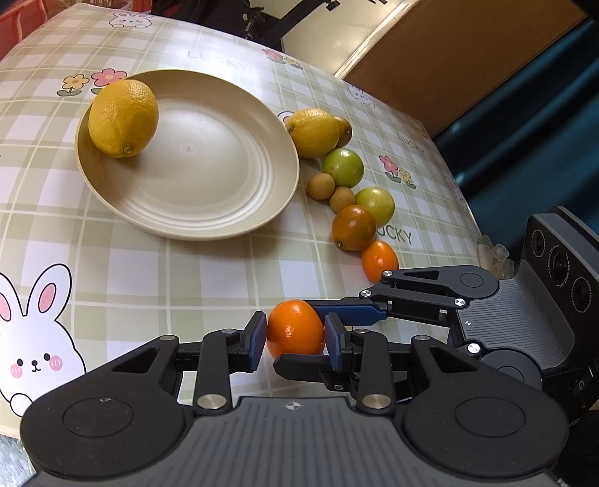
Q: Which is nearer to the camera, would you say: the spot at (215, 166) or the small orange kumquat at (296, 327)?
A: small orange kumquat at (296, 327)
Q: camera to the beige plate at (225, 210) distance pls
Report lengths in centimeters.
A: 21.2
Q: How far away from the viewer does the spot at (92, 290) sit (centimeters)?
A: 14.1
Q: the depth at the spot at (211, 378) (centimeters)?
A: 7.0
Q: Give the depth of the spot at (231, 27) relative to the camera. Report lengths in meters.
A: 0.817
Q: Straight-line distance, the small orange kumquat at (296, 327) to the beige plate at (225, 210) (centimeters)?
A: 11.1
